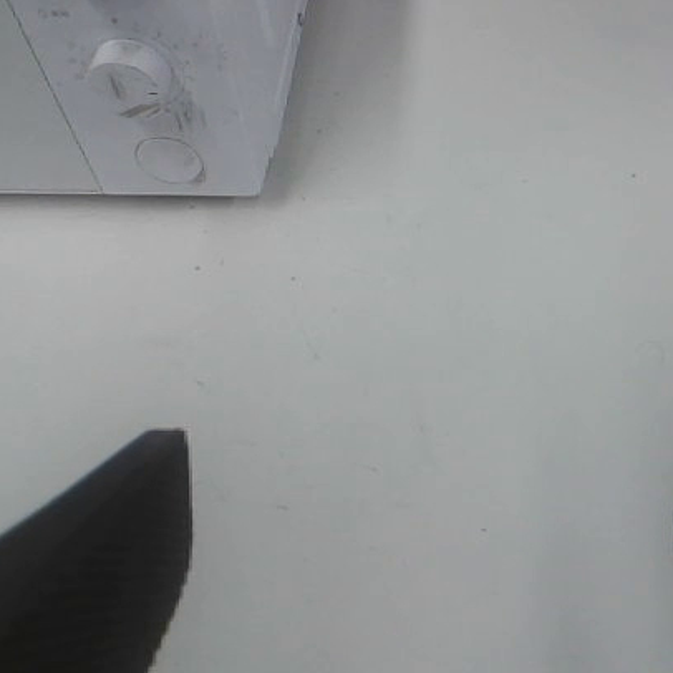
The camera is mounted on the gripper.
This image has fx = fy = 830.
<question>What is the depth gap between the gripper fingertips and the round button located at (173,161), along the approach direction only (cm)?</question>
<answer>The round button located at (173,161) is 35.3 centimeters ahead.</answer>
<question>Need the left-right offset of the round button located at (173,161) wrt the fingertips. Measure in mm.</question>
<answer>138 millimeters to the left.</answer>
